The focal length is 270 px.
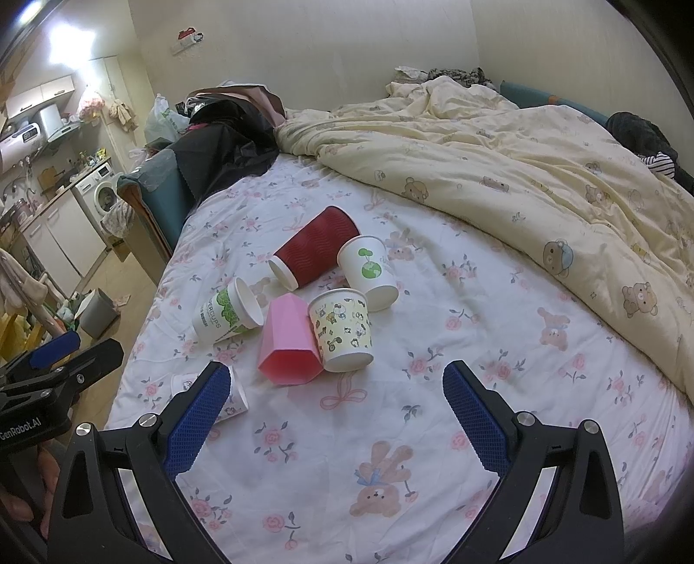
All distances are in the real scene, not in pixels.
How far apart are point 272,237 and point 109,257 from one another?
2474 millimetres

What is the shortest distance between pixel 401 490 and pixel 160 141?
3.907 feet

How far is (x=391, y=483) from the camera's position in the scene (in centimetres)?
19.3

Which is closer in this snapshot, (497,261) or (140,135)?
(497,261)

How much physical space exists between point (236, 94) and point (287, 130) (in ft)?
1.648

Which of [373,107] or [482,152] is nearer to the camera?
[482,152]

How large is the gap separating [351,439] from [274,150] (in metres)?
1.041

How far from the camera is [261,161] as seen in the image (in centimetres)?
87.5

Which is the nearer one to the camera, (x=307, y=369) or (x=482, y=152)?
(x=307, y=369)

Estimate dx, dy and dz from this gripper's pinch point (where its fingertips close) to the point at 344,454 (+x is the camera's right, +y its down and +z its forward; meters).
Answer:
(0.007, 0.124, 0.094)

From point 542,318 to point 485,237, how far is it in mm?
173

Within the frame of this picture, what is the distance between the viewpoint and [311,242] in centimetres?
38.0

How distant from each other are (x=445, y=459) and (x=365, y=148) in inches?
23.92

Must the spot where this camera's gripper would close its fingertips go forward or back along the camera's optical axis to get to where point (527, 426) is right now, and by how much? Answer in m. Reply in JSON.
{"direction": "back", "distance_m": 0.070}

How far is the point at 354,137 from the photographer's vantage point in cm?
62.8

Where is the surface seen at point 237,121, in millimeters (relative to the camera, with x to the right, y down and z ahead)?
(-424, -720, 933)

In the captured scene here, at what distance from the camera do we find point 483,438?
0.229ft

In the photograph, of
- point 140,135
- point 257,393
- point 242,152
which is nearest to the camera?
point 257,393

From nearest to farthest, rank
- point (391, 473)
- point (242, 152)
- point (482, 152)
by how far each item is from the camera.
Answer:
point (391, 473) → point (482, 152) → point (242, 152)

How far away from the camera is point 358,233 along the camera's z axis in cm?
39.4

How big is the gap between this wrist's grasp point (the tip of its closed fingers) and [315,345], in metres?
0.145

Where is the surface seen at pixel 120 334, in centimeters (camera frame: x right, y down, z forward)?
(-119.2, 25.4, 110.3)

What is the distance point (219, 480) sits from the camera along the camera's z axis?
0.684 ft

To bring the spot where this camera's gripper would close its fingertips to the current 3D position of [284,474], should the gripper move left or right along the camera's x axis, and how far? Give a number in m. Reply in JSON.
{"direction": "left", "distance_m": 0.052}

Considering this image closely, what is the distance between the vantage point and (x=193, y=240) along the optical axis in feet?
1.683

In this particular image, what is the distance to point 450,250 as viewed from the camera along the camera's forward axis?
0.373 metres

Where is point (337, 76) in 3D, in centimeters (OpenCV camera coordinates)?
(0.6, -120.5, 116.7)
